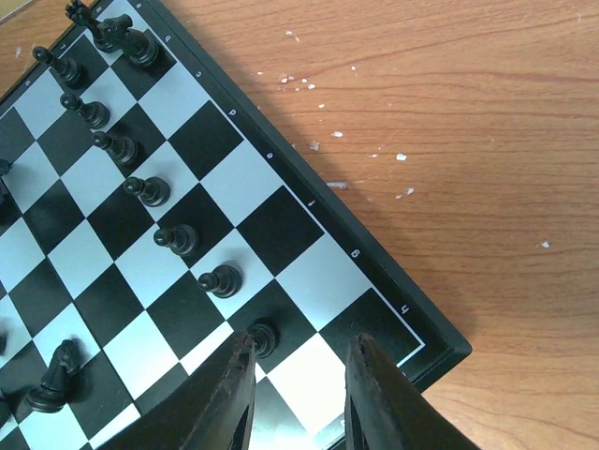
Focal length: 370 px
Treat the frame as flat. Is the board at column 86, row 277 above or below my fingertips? Above.
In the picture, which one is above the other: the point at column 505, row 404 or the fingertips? The fingertips.
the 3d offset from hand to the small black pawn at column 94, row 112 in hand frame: 11.5 centimeters left, then 3.4 centimeters up, then 13.3 centimeters forward.
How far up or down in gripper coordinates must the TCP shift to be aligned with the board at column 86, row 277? 4.3 centimeters down.
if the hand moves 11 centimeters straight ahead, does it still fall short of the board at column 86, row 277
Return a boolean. False
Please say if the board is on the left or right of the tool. Left.
